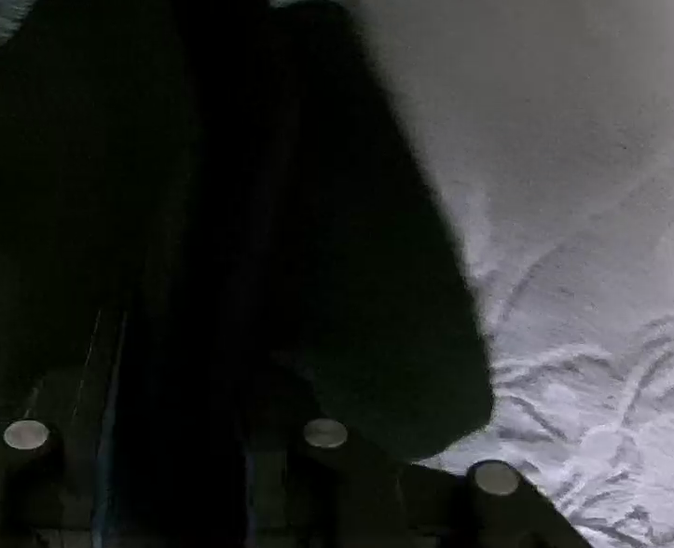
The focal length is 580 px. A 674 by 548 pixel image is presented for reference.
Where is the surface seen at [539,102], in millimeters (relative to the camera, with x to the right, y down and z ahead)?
(48, -36, 120)

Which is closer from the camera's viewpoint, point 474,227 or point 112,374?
point 112,374

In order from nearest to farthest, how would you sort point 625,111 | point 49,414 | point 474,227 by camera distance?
1. point 49,414
2. point 625,111
3. point 474,227

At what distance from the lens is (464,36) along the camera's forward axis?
0.126 m

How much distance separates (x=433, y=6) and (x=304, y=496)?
0.110 m

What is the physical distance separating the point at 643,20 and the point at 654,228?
0.043m

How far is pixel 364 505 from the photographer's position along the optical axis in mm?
73

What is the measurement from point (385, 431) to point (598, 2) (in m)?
0.118

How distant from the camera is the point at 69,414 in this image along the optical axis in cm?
8.3

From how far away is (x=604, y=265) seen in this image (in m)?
0.121

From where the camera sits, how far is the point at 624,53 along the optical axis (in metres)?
0.106

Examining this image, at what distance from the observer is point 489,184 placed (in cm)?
13.2

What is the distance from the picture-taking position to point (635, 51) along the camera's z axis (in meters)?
0.105

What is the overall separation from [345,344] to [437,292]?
2.8 cm

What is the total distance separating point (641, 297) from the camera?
11.7cm

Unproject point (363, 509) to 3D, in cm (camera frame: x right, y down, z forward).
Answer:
(0.5, 3.1, 7.3)

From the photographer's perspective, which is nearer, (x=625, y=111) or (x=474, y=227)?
(x=625, y=111)

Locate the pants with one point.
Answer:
(182, 152)
